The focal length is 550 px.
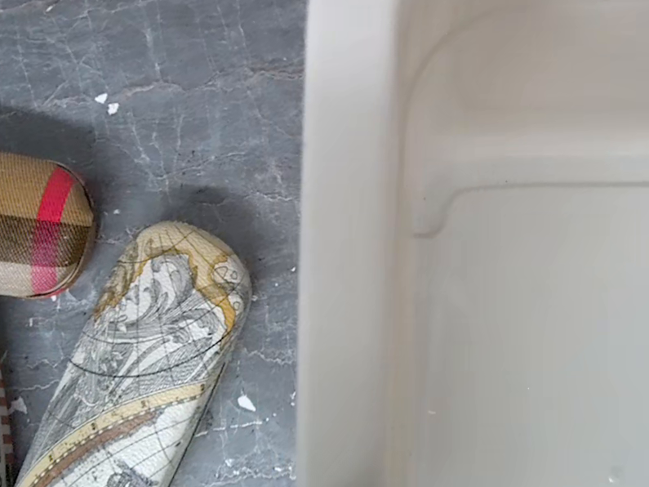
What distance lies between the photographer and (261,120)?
0.836ft

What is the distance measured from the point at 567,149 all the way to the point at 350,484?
17.4 cm

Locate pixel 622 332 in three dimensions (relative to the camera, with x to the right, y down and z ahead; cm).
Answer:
(11.6, 3.2, 20.9)

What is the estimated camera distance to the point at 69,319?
26.3cm

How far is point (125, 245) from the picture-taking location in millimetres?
261

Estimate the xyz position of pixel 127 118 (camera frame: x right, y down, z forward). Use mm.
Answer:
(-92, -55, 262)

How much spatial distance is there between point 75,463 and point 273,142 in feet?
0.491

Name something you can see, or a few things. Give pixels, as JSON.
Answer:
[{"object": "tub", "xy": [345, 252]}]

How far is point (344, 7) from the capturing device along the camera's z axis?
77mm

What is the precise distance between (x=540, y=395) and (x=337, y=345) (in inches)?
6.35

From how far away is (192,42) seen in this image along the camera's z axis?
0.849 ft

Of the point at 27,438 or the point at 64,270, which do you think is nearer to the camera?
the point at 64,270

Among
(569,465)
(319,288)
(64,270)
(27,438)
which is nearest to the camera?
(319,288)

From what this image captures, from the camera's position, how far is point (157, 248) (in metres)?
0.230

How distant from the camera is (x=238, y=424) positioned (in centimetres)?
25.4

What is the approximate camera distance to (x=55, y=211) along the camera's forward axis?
232mm

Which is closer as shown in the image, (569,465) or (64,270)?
(569,465)

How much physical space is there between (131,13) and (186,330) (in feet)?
0.473
